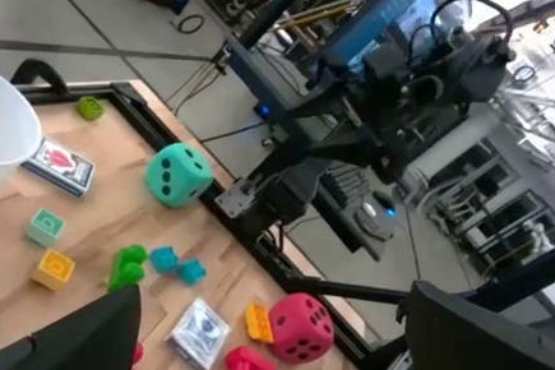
From where this photo was taken, how far away is the teal die seen at [179, 175]? Measure in centimeters.
66.8 cm
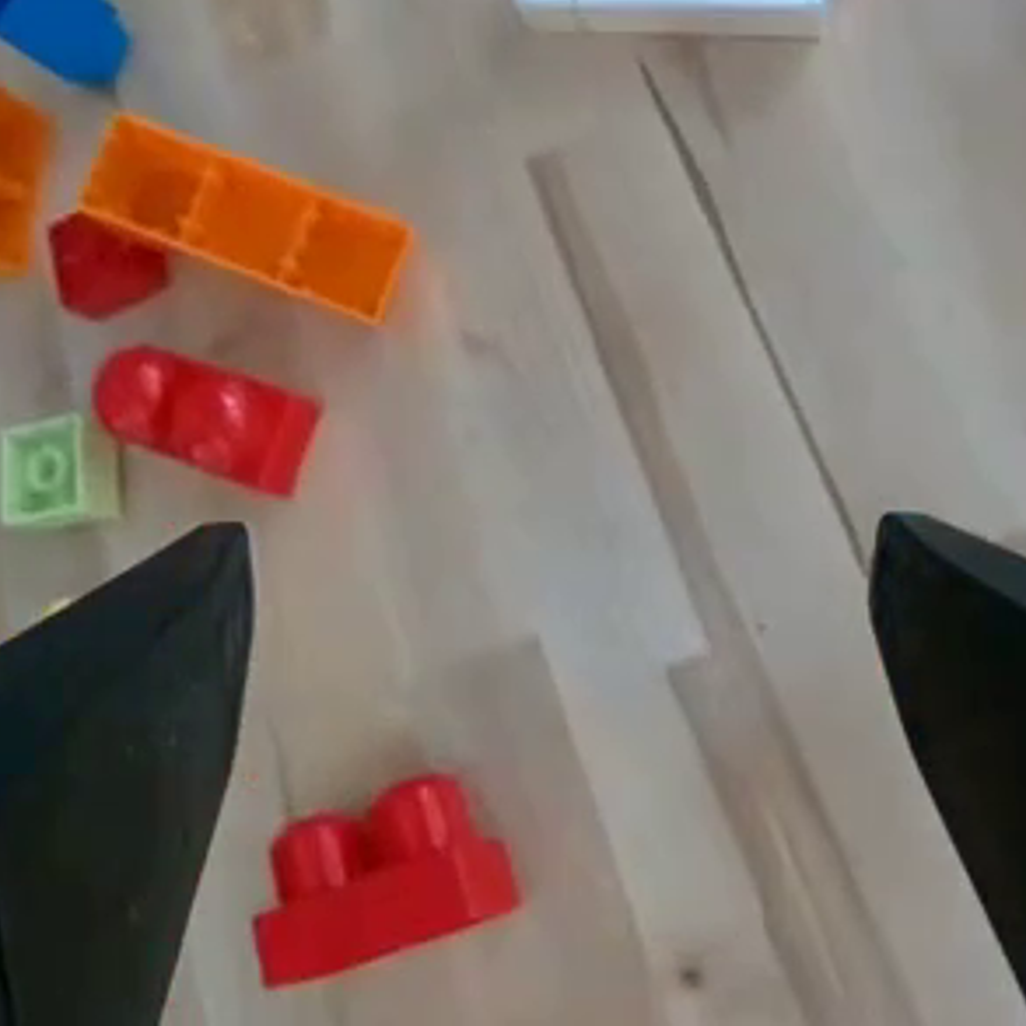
From where this photo was taken, how far away is the long orange block seen at [250, 218]? Measure in centimeters.
34.8 cm
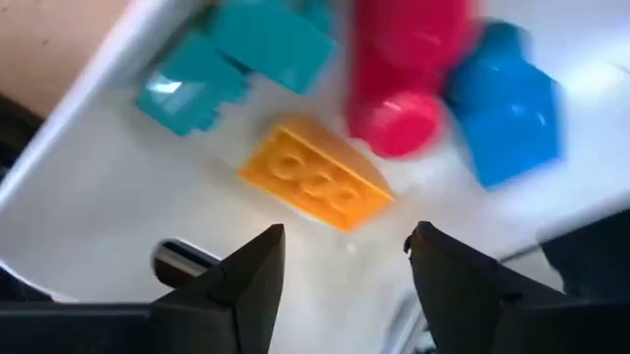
From where this photo was taken, how far away is the orange block seen at [315, 182]? Measure in centimeters.
13.5 cm
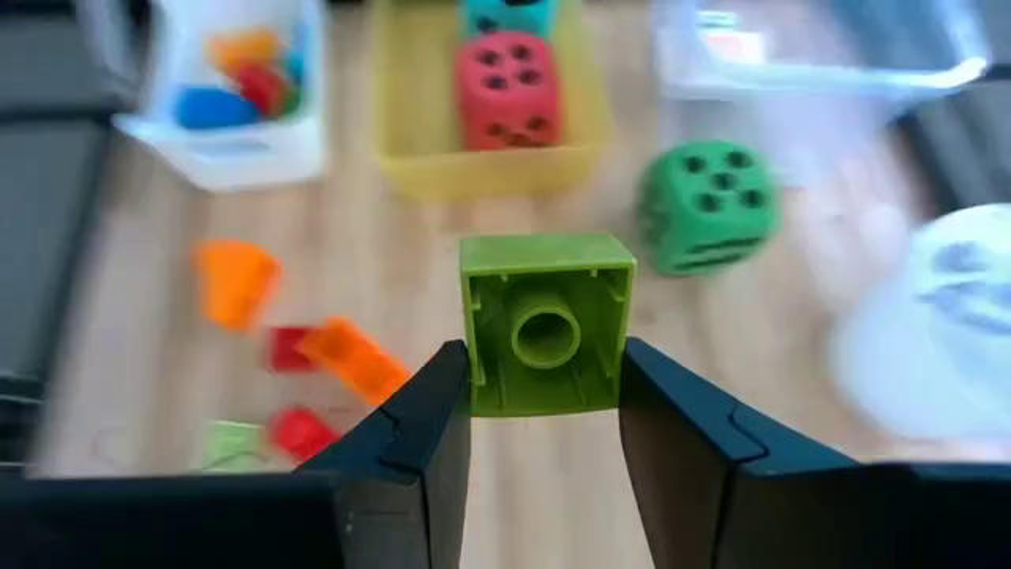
From where this photo was taken, how far away is the light green block seen at [547, 324]? Measure in centimeters.
11.0 cm
